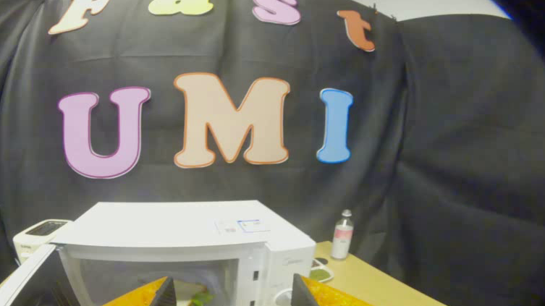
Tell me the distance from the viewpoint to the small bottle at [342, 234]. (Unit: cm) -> ~71.6 cm.
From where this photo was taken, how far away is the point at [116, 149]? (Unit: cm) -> ~56.2 cm.
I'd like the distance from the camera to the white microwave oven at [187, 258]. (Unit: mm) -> ~285 mm.
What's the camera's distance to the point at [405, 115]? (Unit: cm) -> ~99.8 cm.
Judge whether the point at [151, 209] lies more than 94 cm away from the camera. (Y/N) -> N.
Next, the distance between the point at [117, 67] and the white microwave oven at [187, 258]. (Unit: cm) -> ~64.2 cm.
